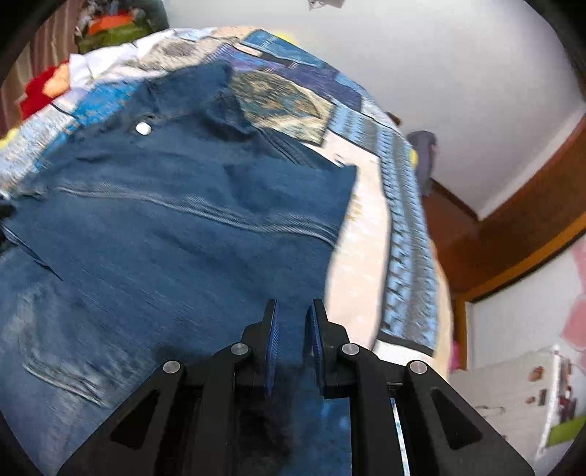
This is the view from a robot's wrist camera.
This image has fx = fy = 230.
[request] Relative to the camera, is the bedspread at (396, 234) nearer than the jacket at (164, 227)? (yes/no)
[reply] No.
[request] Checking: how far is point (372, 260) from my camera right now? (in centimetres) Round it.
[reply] Close to 19 cm.
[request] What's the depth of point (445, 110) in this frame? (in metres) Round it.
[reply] Roughly 1.05 m from the viewpoint.
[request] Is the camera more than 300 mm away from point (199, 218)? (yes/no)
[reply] No.
